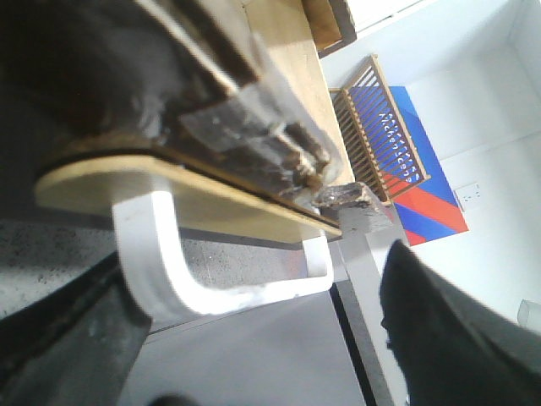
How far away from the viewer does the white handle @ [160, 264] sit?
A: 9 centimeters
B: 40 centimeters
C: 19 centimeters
A: 9 centimeters
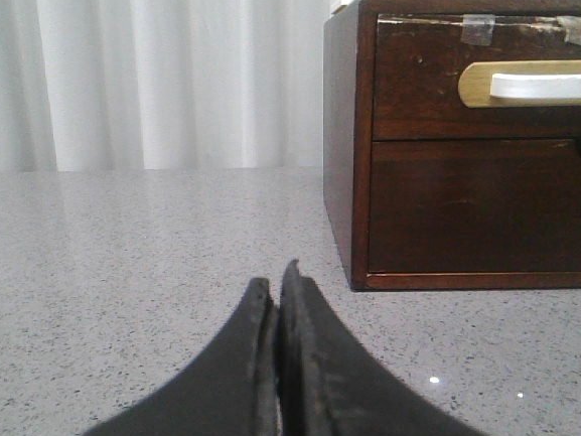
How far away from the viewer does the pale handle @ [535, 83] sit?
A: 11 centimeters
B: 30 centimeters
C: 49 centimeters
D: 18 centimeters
B: 30 centimeters
